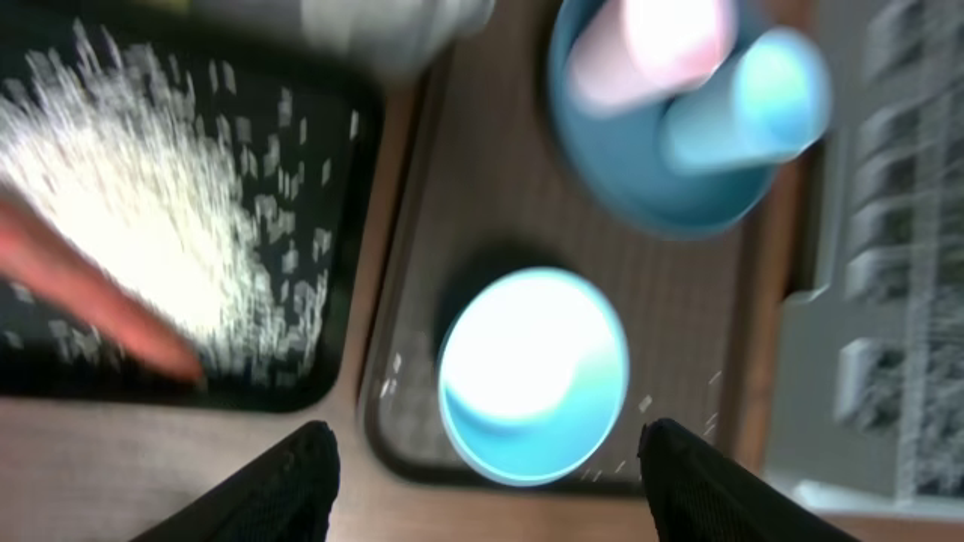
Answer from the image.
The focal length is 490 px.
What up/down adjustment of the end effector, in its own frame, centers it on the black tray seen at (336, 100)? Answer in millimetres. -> 36 millimetres up
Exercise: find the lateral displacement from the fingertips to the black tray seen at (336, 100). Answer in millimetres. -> 88 millimetres to the left
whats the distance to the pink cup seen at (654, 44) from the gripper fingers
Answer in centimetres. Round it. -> 27 centimetres
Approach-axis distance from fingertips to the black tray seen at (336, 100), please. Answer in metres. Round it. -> 0.23 metres
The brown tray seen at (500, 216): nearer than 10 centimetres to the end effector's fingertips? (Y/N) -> N
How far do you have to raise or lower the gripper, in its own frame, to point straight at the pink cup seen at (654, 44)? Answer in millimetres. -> 66 millimetres up
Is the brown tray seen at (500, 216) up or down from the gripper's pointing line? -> down
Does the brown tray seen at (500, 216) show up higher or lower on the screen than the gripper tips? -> higher
